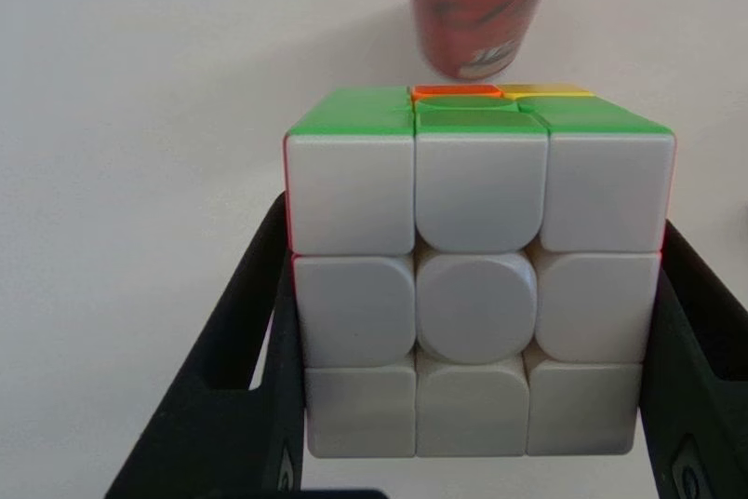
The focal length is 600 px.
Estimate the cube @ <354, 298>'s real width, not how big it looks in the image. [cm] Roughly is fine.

Somewhere near 2 centimetres.

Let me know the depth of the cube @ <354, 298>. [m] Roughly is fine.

0.10 metres.

